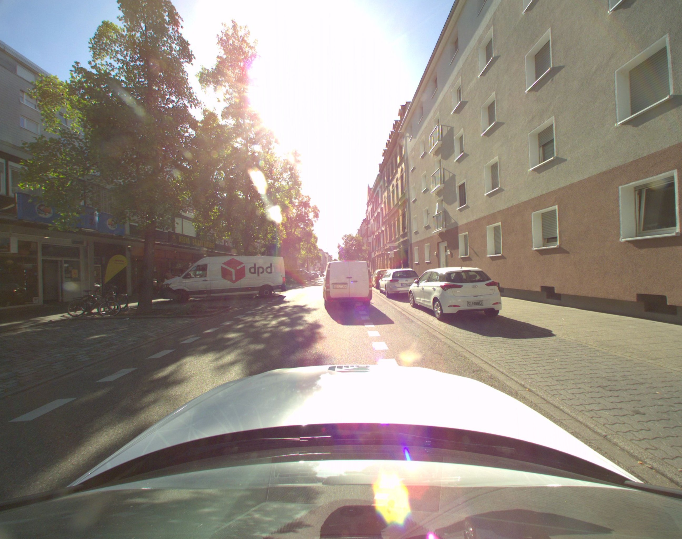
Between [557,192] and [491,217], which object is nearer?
[557,192]

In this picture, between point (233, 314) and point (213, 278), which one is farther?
point (213, 278)

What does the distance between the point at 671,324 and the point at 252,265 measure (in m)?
15.9

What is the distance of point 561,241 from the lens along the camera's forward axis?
8002 mm

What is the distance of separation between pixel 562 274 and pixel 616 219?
212 cm

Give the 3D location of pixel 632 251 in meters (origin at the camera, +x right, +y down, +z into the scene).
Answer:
(6.86, -0.39, 6.09)

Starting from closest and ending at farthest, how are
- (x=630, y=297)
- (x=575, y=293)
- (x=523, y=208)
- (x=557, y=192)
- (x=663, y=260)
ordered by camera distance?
1. (x=663, y=260)
2. (x=630, y=297)
3. (x=575, y=293)
4. (x=557, y=192)
5. (x=523, y=208)

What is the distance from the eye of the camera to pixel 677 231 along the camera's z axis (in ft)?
17.2

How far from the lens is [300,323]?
24.2ft

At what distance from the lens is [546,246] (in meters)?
8.51

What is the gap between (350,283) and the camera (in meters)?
9.60

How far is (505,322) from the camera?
256 inches

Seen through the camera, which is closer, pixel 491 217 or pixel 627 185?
pixel 627 185

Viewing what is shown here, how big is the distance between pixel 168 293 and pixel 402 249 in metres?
21.8

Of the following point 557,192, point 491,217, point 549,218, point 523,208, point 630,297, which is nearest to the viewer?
point 630,297

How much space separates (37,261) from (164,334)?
1481cm

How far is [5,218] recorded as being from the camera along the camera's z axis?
35.5 ft

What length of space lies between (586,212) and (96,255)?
23517mm

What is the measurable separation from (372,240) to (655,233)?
161ft

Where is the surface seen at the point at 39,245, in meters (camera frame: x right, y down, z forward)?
(-14.47, -1.06, 12.05)

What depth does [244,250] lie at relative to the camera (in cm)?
2012

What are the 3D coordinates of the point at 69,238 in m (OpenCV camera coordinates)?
(-13.97, -1.48, 12.91)

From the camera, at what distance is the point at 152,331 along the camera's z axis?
720 centimetres
